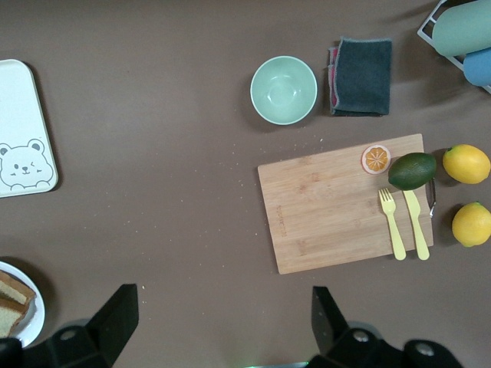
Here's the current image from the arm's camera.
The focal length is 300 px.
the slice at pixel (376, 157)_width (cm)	5.6
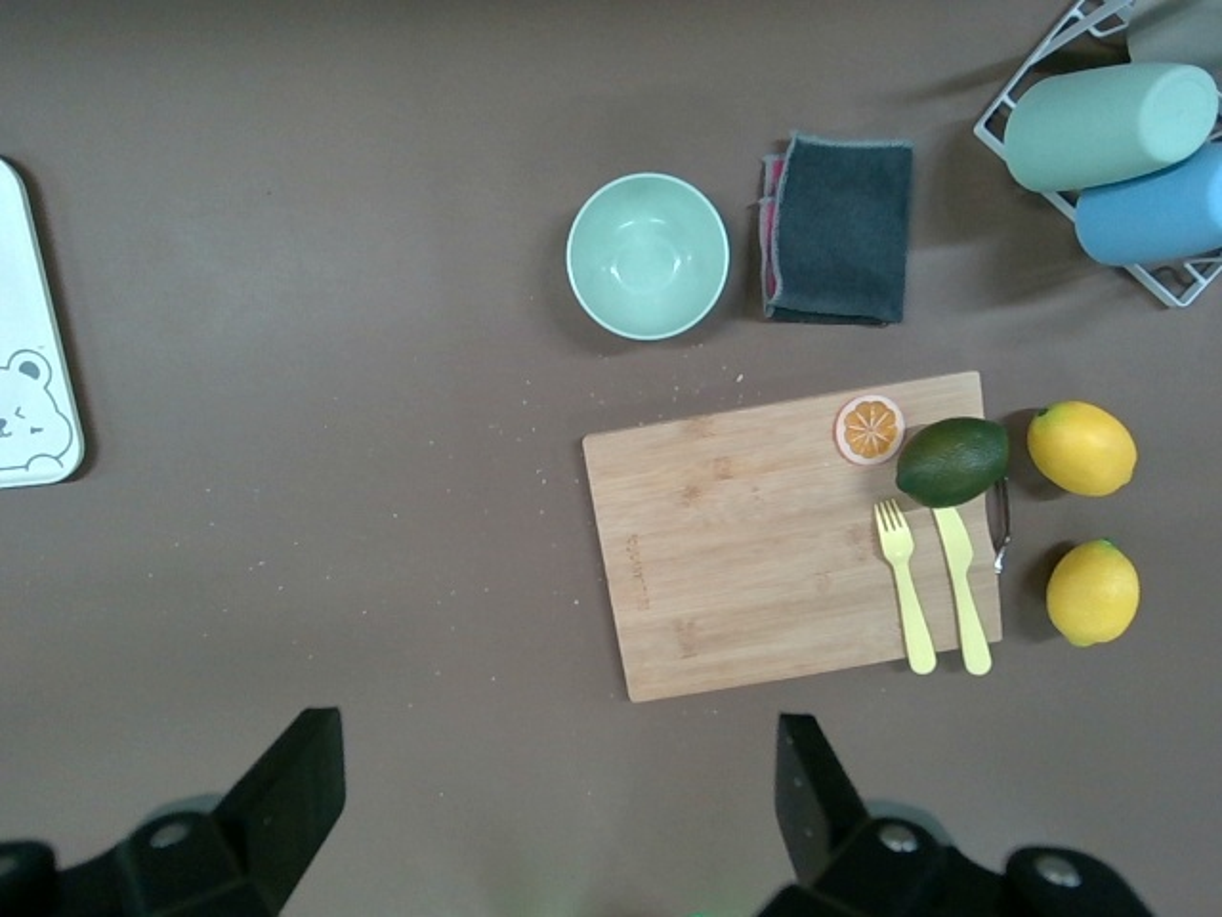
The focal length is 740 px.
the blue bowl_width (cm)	12.0
